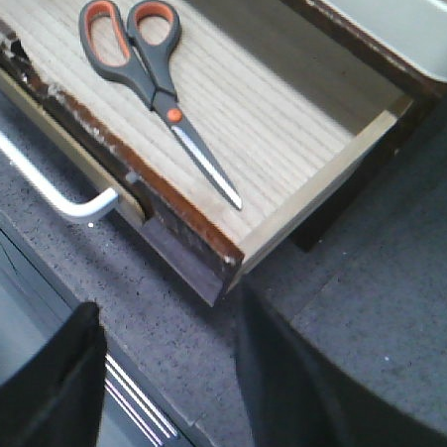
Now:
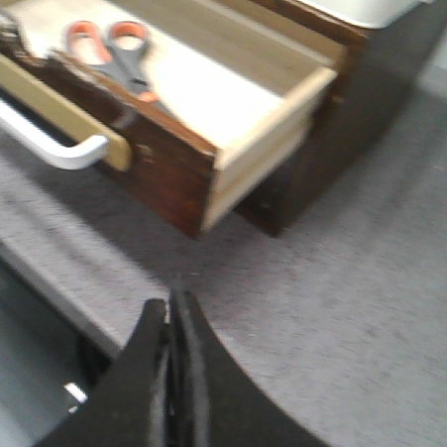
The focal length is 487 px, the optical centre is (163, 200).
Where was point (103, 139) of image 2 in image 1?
[114, 194]
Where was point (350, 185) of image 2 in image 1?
[401, 188]
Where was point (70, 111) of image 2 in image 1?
[79, 154]
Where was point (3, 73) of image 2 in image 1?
[7, 89]
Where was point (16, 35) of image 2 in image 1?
[14, 54]
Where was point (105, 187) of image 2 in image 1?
hidden
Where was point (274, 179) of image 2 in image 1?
hidden
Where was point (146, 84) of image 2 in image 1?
[173, 95]
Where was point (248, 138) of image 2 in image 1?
[280, 218]
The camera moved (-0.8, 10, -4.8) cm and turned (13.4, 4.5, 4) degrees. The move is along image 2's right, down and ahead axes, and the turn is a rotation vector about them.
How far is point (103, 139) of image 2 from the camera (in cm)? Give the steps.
In image 1: (114, 194)
Lens distortion: small
Without the rotation = (114, 194) rotated by (-13.4, -4.5, -4) degrees = (77, 315)
Disparity in y = 315 - 139 = 176 px
Pixels from centre = 315 - 200 = 115 px
Depth = (focal length * move down - pixels from centre * move ahead) / disparity = (487 * 10 - 115 * (-4.8)) / 176 = (4870 - (-552)) / 176 = 5422 / 176 = 30.8 cm
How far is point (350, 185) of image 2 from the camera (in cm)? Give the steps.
In image 1: (401, 188)
Lens distortion: small
Without the rotation = (401, 188) rotated by (-13.4, -4.5, -4) degrees = (361, 287)
Disparity in y = 287 - 185 = 102 px
Pixels from centre = 287 - 200 = 87 px
Depth = (focal length * move down - pixels from centre * move ahead) / disparity = (487 * 10 - 87 * (-4.8)) / 102 = (4870 - (-417.6)) / 102 = 5287.6 / 102 = 51.8 cm
